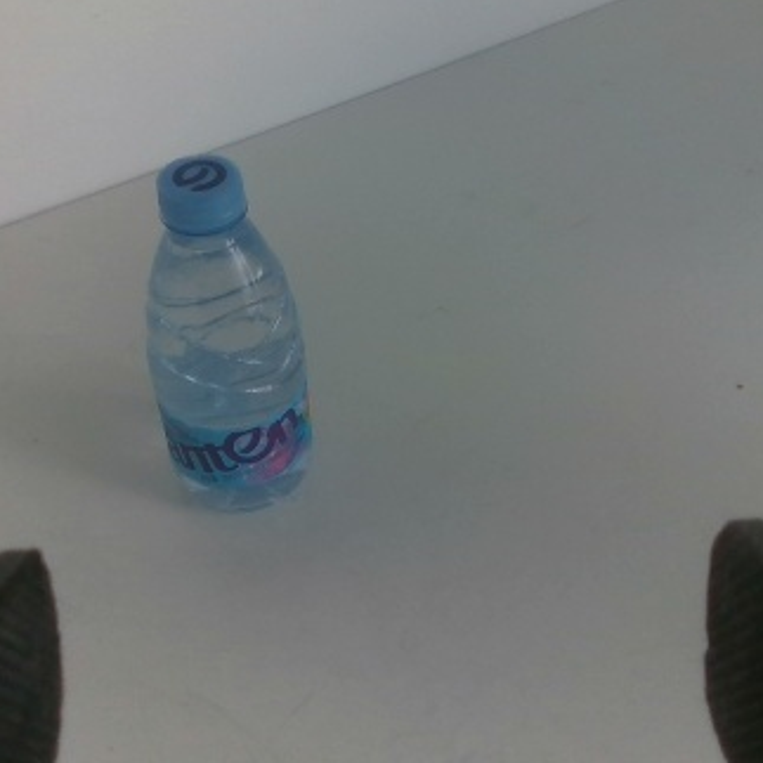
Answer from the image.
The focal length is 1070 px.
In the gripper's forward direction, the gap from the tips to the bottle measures 28.3 cm.
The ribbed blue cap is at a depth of 38.3 cm.
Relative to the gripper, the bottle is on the left.
